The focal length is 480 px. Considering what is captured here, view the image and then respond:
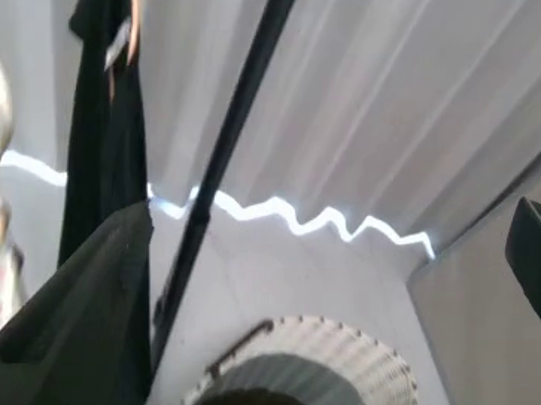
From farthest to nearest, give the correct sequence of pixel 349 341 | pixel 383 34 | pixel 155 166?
pixel 155 166 > pixel 383 34 > pixel 349 341

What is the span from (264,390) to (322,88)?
729mm

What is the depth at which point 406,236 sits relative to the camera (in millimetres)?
1671

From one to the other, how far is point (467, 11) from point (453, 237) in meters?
0.769

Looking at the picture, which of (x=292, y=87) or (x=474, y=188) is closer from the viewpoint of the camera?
(x=292, y=87)

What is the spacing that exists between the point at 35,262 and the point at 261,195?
650mm

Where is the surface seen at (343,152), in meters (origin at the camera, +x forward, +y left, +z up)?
(1.354, -0.207, 0.139)

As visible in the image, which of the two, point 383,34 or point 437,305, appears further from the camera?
point 437,305

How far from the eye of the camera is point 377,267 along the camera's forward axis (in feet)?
5.247

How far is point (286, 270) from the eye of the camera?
1.466 m

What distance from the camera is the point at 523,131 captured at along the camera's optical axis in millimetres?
1303

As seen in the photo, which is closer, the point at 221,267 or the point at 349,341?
the point at 349,341

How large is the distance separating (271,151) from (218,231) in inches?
12.15

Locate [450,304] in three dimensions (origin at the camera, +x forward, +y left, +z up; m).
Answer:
(1.456, -0.566, -0.321)

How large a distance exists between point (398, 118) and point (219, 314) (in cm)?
71.6

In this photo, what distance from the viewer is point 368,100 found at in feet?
3.993

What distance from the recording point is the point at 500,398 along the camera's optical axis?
1.233 m

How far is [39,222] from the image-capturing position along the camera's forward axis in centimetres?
129.9

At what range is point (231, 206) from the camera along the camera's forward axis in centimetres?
151.4

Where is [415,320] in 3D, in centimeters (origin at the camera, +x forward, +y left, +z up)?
(152.3, -47.3, -38.8)

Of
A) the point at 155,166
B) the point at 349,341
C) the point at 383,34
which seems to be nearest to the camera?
the point at 349,341

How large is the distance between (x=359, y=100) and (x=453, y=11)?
0.293 m

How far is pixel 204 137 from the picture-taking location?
130.9cm
